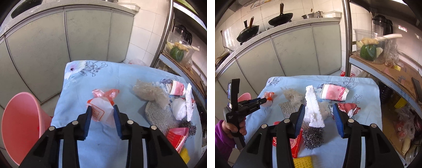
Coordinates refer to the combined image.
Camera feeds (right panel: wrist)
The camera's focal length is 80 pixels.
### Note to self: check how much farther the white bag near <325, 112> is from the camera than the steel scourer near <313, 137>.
Around 5.7 centimeters, I think.

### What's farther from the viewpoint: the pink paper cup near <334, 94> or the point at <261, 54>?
The point at <261, 54> is further away.

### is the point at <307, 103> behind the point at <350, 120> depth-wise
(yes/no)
Yes

